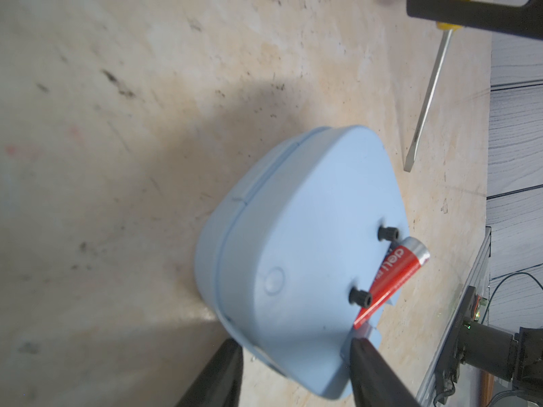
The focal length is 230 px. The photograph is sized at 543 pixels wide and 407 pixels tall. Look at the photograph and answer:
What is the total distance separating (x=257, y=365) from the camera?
10.1cm

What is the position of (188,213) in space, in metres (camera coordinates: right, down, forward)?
(-0.028, 0.004, 0.080)

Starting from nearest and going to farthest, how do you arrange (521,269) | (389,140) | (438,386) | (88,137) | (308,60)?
1. (88,137)
2. (308,60)
3. (389,140)
4. (438,386)
5. (521,269)

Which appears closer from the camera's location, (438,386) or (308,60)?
(308,60)

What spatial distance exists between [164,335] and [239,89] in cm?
8.6

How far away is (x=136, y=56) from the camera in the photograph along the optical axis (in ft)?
0.229

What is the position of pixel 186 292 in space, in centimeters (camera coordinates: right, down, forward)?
(-2.9, 3.0, 8.1)

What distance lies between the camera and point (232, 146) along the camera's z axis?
3.50 inches

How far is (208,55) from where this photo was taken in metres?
0.082

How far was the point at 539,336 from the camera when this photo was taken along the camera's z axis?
270 millimetres

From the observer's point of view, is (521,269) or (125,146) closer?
(125,146)

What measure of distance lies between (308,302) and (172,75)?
7.8cm

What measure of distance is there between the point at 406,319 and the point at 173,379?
0.222 metres

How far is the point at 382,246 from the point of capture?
0.095m

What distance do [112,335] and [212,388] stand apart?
3.3 cm

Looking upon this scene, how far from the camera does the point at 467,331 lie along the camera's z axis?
0.319 m

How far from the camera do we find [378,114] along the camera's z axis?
6.10 inches

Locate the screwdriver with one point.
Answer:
[429, 96]
